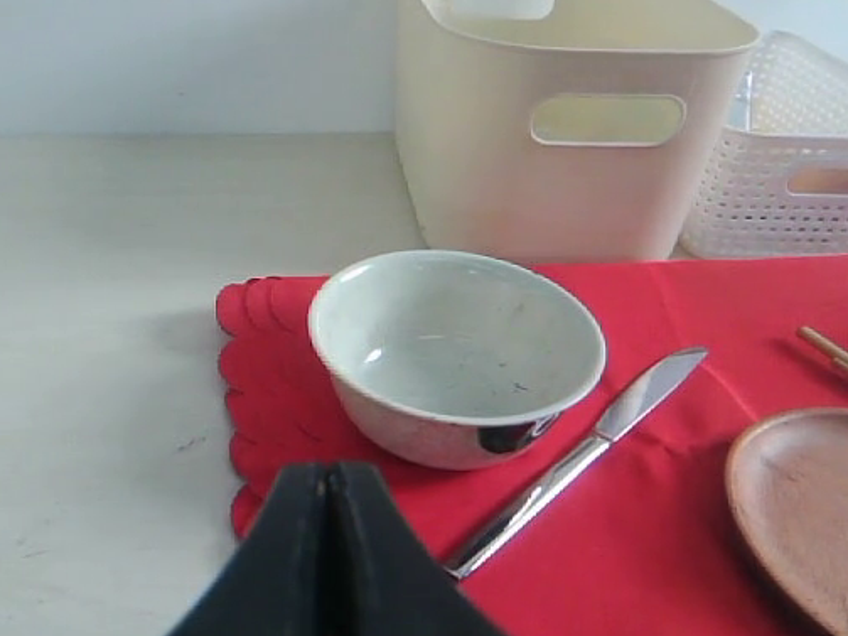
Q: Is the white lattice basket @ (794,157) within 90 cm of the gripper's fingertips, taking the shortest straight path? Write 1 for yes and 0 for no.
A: 1
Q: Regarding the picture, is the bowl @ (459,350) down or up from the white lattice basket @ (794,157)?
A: down
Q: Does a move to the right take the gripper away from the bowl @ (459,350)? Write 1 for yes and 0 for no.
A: 0
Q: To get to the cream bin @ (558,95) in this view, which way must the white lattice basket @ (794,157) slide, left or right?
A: left
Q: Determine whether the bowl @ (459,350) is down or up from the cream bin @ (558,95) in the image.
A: down
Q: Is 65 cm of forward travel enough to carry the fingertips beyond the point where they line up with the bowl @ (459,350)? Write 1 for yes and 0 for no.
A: 1
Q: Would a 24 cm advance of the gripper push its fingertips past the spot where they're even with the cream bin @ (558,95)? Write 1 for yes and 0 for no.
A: 0
